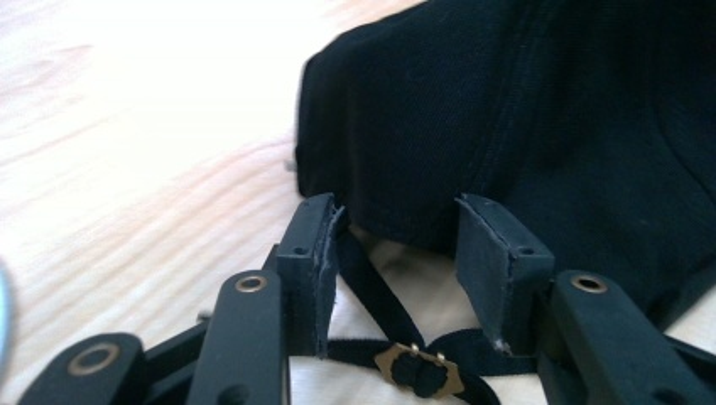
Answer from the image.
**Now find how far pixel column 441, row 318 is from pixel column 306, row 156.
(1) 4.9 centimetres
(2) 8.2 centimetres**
(2)

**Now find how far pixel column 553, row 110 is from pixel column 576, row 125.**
1.6 centimetres

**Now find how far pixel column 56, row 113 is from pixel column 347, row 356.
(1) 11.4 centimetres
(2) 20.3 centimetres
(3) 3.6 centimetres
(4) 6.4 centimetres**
(2)

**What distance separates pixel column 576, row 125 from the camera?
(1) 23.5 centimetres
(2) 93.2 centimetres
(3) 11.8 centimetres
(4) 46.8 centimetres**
(3)

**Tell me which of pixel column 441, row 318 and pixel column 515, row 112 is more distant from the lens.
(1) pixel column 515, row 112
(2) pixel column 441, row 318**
(2)

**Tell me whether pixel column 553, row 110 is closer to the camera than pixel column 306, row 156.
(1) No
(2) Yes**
(2)

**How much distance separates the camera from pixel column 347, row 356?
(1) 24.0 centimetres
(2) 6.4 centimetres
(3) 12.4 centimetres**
(3)

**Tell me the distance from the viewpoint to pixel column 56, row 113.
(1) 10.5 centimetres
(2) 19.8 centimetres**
(2)

